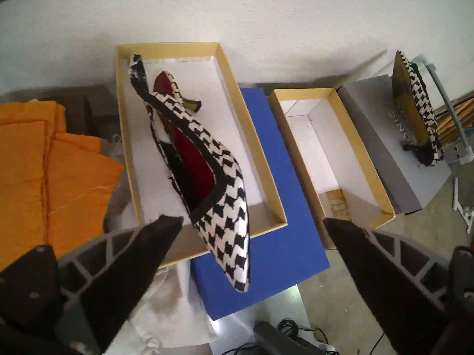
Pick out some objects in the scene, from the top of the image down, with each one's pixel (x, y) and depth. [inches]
open cardboard shoe box: [202, 71]; 13.0 in
houndstooth high heel shoe: [410, 95]; 15.4 in
gray shoe box: [383, 130]; 15.9 in
houndstooth high heel shoe: [217, 169]; 7.3 in
open cardboard shoe box: [338, 177]; 18.4 in

